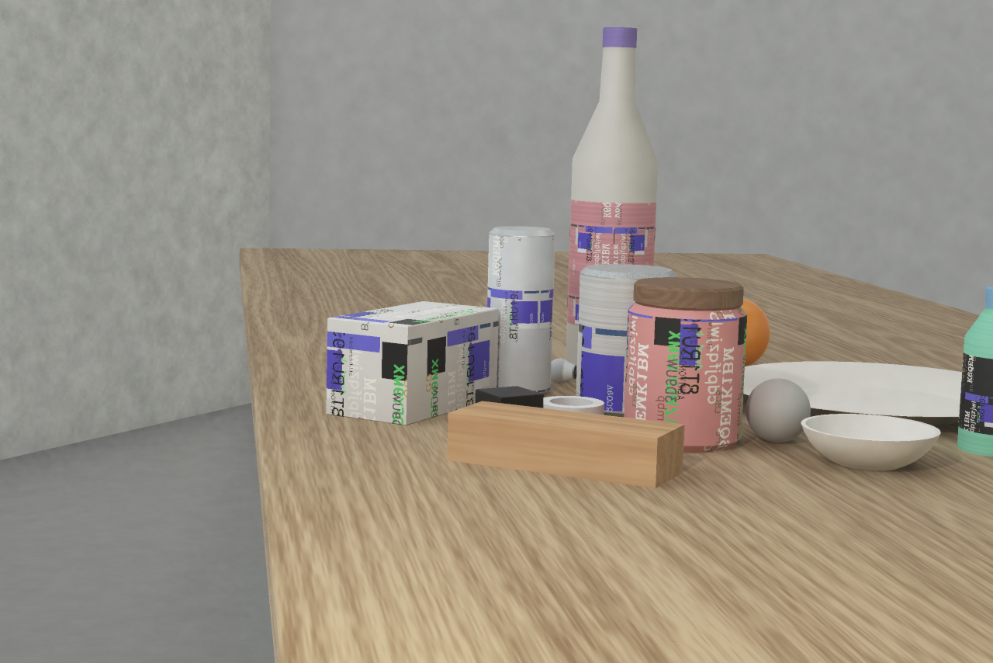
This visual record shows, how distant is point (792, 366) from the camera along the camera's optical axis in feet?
4.52

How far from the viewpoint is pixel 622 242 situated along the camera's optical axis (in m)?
1.39

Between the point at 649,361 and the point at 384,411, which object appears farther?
the point at 384,411

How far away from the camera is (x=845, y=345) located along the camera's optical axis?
1615 millimetres

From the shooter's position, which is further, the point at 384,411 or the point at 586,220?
the point at 586,220

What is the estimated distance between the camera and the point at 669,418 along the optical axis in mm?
1082

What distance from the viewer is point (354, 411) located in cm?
117.5

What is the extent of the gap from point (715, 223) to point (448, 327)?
3113mm

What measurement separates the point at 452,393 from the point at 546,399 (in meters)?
0.08

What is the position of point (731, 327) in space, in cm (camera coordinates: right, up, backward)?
(15.9, 0.3, -108.0)

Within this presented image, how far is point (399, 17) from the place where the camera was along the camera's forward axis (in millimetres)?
4664

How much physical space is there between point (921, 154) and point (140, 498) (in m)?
2.07

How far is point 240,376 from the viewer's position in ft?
16.20

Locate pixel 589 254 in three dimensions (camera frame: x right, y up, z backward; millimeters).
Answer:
(81, 68, -1400)

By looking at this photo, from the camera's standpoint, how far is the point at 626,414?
1.11 meters

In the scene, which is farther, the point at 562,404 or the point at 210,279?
the point at 210,279

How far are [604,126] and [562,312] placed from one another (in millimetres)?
454
